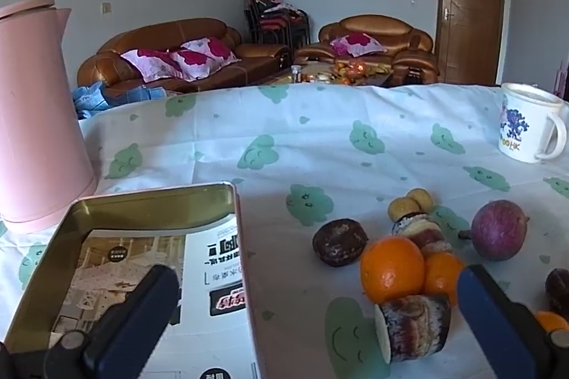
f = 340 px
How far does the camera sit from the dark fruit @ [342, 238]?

24 centimetres

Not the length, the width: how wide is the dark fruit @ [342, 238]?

4 centimetres

